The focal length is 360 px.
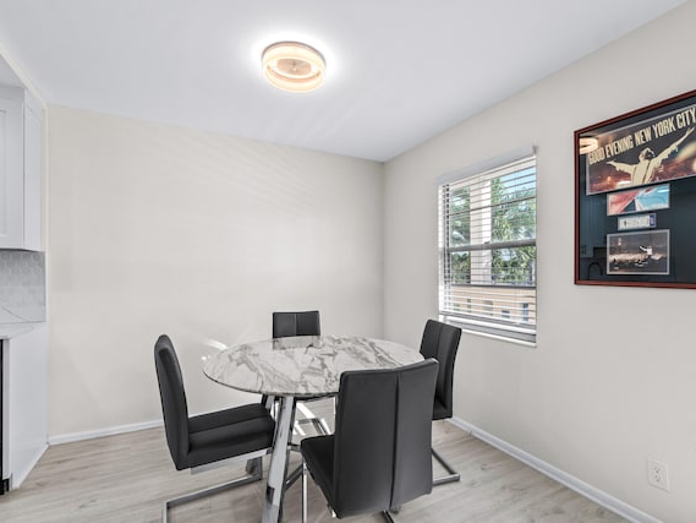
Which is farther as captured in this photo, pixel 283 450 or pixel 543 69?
pixel 543 69

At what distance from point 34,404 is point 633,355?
12.0 feet

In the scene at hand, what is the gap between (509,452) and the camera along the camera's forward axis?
2.49 metres

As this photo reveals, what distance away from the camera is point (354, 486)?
1.34 metres

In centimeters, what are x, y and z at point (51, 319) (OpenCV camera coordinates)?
(-221, 43, 273)

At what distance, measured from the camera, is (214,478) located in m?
2.24

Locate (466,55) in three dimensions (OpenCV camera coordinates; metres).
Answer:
(0.69, -1.19, 2.07)

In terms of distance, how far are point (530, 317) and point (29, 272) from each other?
11.6ft

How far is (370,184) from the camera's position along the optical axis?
4.03 meters

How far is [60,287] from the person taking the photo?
2756 mm

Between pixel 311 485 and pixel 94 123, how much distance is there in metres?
3.07

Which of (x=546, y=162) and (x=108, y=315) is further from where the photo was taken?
(x=108, y=315)

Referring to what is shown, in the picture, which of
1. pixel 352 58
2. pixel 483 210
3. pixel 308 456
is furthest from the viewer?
pixel 483 210

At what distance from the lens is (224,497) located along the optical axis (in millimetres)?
2029

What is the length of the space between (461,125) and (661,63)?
139 cm

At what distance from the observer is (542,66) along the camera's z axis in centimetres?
217

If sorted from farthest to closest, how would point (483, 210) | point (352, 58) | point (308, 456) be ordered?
1. point (483, 210)
2. point (352, 58)
3. point (308, 456)

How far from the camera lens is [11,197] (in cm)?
231

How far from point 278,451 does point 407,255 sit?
237 centimetres

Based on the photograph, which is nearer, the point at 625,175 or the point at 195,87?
the point at 625,175

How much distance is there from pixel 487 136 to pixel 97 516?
3.40 meters

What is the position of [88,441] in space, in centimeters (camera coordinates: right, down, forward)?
(-196, 136, 276)

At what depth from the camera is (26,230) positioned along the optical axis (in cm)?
236
